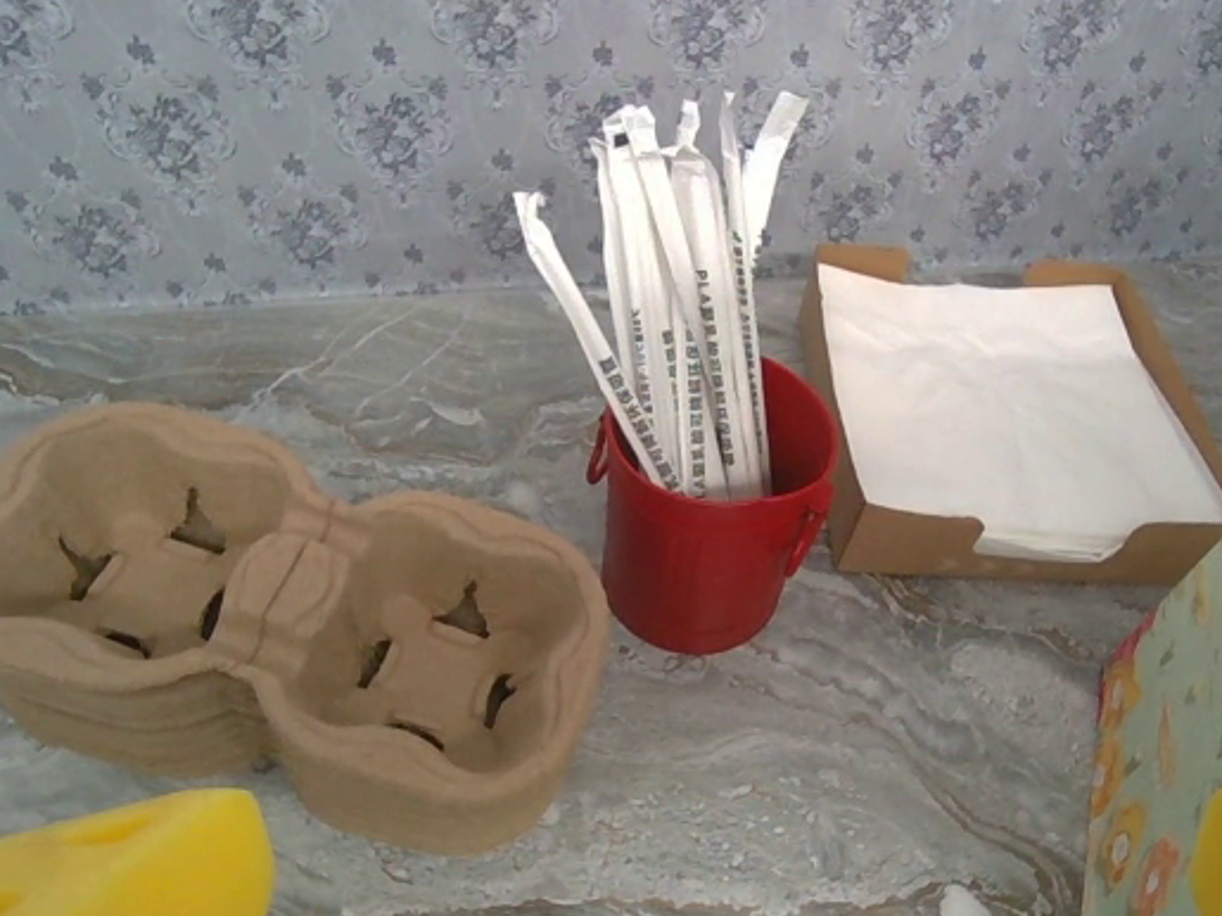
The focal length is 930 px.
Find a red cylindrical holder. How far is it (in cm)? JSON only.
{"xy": [701, 561], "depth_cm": 39.3}
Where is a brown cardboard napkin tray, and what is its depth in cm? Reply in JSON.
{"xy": [1016, 549], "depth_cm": 47.3}
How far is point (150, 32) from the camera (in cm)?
45.5
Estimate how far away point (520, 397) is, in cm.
54.3
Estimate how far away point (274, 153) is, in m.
0.52
